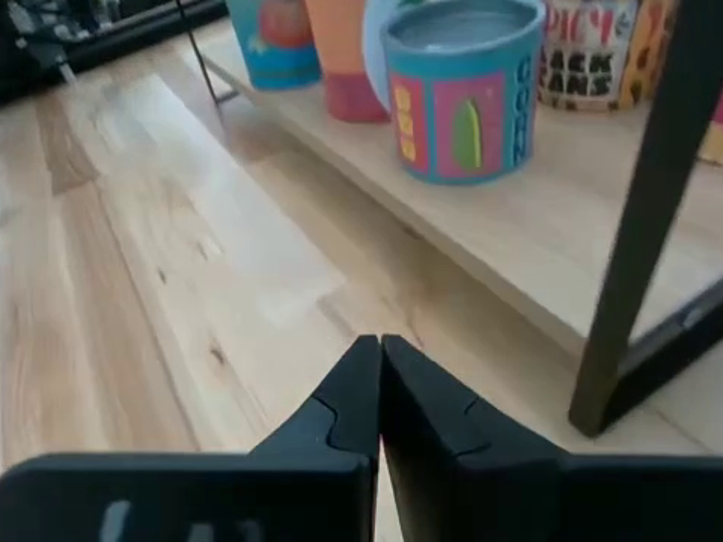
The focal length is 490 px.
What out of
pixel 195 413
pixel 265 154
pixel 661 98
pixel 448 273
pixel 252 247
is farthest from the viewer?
pixel 265 154

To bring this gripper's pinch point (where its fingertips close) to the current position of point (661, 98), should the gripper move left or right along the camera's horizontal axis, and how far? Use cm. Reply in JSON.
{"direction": "right", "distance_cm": 5.1}

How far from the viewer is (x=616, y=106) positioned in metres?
0.236

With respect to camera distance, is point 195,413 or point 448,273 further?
point 448,273

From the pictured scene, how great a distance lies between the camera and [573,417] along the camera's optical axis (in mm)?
175

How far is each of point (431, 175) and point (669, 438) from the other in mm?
131

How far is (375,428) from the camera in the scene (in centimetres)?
6.7

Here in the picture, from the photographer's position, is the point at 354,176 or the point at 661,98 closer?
the point at 661,98

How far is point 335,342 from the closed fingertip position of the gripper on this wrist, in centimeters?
11.2

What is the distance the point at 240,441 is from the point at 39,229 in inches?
9.63

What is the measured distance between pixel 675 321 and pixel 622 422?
4.3 centimetres

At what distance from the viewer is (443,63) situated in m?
0.180

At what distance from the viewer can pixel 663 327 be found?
0.154 metres

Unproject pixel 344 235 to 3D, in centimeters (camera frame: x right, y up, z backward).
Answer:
(-1.0, 1.9, -27.1)

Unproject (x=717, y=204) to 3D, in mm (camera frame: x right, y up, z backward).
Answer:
(128, 24, -183)

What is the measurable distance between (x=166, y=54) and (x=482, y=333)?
1.713 ft

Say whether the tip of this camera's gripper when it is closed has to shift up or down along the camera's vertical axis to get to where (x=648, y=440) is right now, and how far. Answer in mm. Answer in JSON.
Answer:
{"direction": "down", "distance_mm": 38}

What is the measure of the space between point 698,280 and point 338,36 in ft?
0.611

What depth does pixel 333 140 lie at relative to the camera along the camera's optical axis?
0.259 m

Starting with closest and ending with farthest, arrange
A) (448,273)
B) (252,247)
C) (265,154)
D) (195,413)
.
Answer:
(195,413)
(448,273)
(252,247)
(265,154)

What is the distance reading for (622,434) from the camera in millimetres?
172

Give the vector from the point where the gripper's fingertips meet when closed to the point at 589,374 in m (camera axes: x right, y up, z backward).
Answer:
(0.066, -0.012, -0.045)

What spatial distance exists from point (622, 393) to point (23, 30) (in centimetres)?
68.1

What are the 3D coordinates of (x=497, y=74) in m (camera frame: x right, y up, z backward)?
(0.050, 0.072, -0.183)

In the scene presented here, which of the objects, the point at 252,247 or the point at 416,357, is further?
the point at 252,247

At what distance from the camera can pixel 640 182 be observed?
106 mm

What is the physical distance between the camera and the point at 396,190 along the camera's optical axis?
0.218 metres
